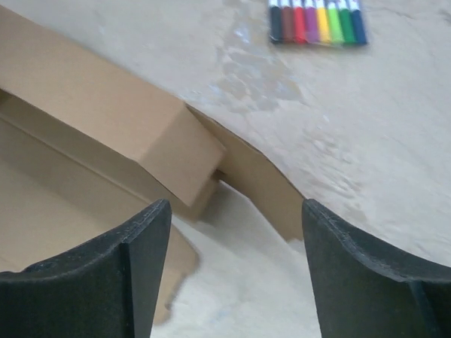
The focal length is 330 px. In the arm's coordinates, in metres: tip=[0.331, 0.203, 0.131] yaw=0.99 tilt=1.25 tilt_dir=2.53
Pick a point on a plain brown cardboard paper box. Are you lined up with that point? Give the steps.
Plain brown cardboard paper box: at (34, 181)
Where the gripper would land if lowered vertically: (223, 242)
Offset right in the image ~ -0.157 m
Offset up in the image ~ 0.048 m
Image right, in the arm's axes = (cos(yaw), sin(yaw)) = (cos(0.99), sin(0.99)) = (0.549, 0.836)
Image up, in the arm's axes = (-sin(yaw), cos(yaw)) = (-0.836, 0.549)
Move = offset right * image right + offset up * image up = -0.157 * (0.549, 0.836) + 0.048 * (-0.836, 0.549) = (-0.126, -0.105) m
Target = tip + move = (0.331, 0.203) + (-0.126, -0.105) = (0.205, 0.098) m
Distance to move = sqrt((-0.126)**2 + (-0.105)**2) = 0.164 m
Lined up (within 0.02 m)? 0.164 >= 0.02, so no
